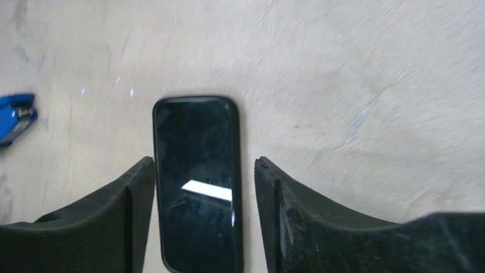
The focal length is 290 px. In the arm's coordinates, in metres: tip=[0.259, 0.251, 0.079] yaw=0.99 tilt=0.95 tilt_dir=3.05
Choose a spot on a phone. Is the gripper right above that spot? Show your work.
Phone: at (199, 189)
Going straight down, the gripper lands at: (260, 146)
Offset right in the image ≈ -0.045 m
Offset up in the image ≈ -0.035 m
Image right, in the arm's axes = (cos(yaw), sin(yaw)) = (cos(0.99), sin(0.99)) = (0.549, 0.836)
Image up, in the arm's axes = (-sin(yaw), cos(yaw)) = (-0.836, 0.549)
Move = offset right × image right + offset up × image up = -0.045 × (0.549, 0.836) + (-0.035) × (-0.836, 0.549) = (0.005, -0.057) m
New position = tip + move = (0.259, 0.251) + (0.005, -0.057) = (0.264, 0.194) m
Distance to move = √(0.005² + (-0.057)²) = 0.057 m
Lined up (within 0.02 m)? 0.057 ≥ 0.02, so no
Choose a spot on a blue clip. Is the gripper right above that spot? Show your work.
Blue clip: at (1, 123)
Going straight down, the gripper lands at: (260, 146)
Offset right in the image ≈ -0.319 m
Offset up in the image ≈ 0.010 m
Image right, in the arm's axes = (cos(yaw), sin(yaw)) = (cos(0.99), sin(0.99)) = (0.549, 0.836)
Image up, in the arm's axes = (-sin(yaw), cos(yaw)) = (-0.836, 0.549)
Move = offset right × image right + offset up × image up = -0.319 × (0.549, 0.836) + 0.010 × (-0.836, 0.549) = (-0.183, -0.261) m
New position = tip + move = (0.259, 0.251) + (-0.183, -0.261) = (0.076, -0.010) m
Distance to move = √((-0.183)² + (-0.261)²) = 0.319 m
Lined up (within 0.02 m)? 0.319 ≥ 0.02, so no
